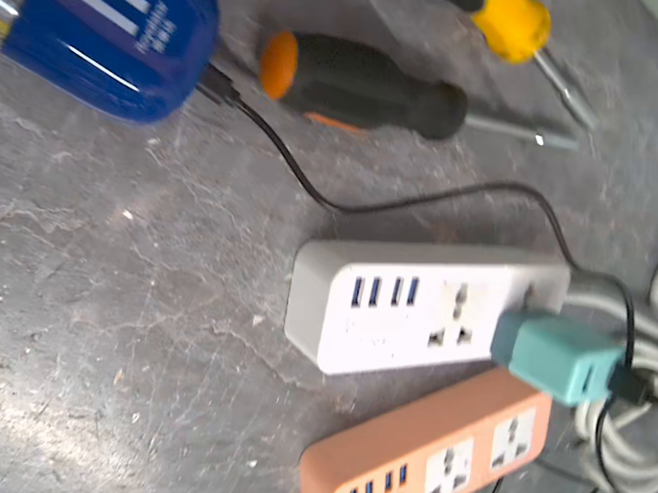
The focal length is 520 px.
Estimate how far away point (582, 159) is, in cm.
30.8
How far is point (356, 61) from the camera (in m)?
0.193
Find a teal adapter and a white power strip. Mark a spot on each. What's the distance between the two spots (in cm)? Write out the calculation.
Teal adapter: at (552, 352), depth ≈ 24.2 cm
White power strip: at (391, 304), depth ≈ 23.4 cm
Difference across the image ≈ 8.0 cm
Depth difference = 24.2 − 23.4 = 0.8 cm
Straight-line distance = √(difference across the image² + depth difference²) = √(8.0² + 0.8²) = 8.0 cm
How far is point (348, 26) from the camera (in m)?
0.218
